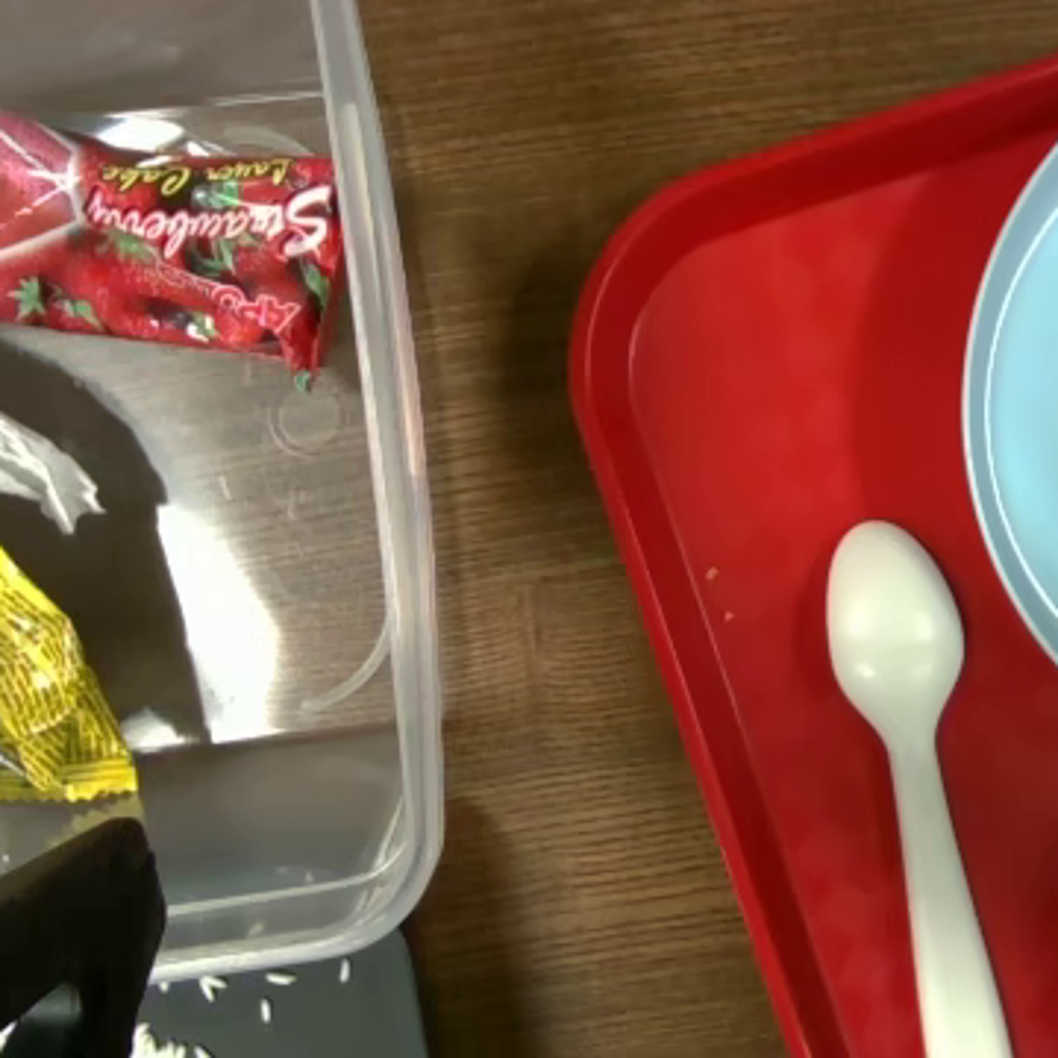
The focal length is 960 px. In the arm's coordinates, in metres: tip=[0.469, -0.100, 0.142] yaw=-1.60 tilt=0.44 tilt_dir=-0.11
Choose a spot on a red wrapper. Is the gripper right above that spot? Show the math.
Red wrapper: at (72, 239)
Going straight down, the gripper lands at: (602, 650)
Offset right in the picture ≈ -0.117 m
Offset up in the picture ≈ 0.095 m
Picture right, in the arm's axes = (cos(yaw), sin(yaw)) = (cos(-1.60), sin(-1.60)) = (-0.029, -1.000)
Picture up, in the arm's axes = (-sin(yaw), cos(yaw)) = (1.000, -0.029)
Move = offset right * picture right + offset up * picture up = -0.117 * (-0.029, -1.000) + 0.095 * (1.000, -0.029) = (0.098, 0.114) m
Target = tip + move = (0.469, -0.100) + (0.098, 0.114) = (0.567, 0.014) m
Length of the move = sqrt(0.098^2 + 0.114^2) = 0.150 m
Lined up (within 0.02 m)? 0.150 >= 0.02, so no
